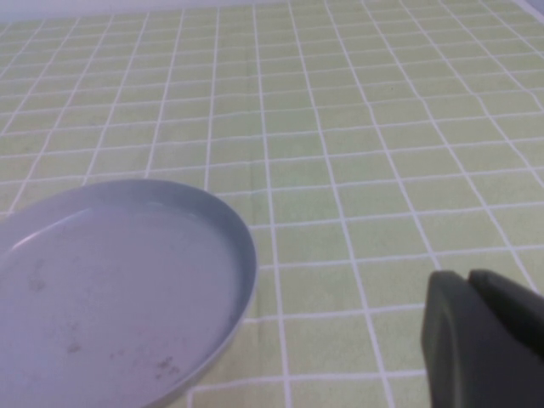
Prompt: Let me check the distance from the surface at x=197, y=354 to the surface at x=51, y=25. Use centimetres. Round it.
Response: about 61 centimetres

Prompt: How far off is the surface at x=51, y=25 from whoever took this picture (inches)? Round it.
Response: about 28 inches

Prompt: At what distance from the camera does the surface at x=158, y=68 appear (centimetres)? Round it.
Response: about 59 centimetres

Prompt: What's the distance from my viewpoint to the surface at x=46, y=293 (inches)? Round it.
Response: about 13 inches

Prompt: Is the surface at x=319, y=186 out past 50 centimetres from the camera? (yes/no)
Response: no

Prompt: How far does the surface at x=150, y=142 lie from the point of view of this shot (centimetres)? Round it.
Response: about 47 centimetres

